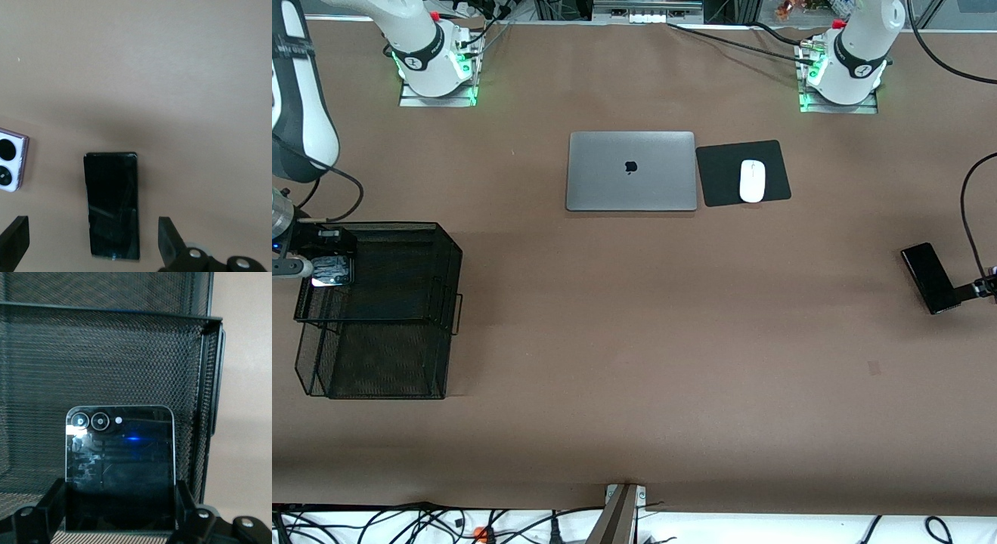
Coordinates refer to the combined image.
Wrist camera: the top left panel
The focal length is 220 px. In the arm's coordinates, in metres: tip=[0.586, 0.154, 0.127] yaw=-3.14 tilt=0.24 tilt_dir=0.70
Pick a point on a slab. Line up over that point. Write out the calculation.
Slab: pixel (112, 204)
Going straight down, the gripper lands at: (117, 163)
Error right in the image ≈ -0.007 m
Error up in the image ≈ -0.058 m
Image right, in the arm's axes = (cos(yaw), sin(yaw)) = (cos(-3.14), sin(-3.14)) = (-1.000, -0.002)
Image up, in the arm's axes = (-sin(yaw), cos(yaw)) = (0.002, -1.000)
Move = error right × image right + error up × image up = -0.007 × (-1.000, -0.002) + (-0.058) × (0.002, -1.000) = (0.007, 0.058) m
Goal = tip + move = (0.586, 0.154) + (0.007, 0.058) = (0.593, 0.212) m
Length of the move = √(0.007² + 0.058²) = 0.058 m
Already lined up (within 0.02 m)? 0.058 ≥ 0.02, so no
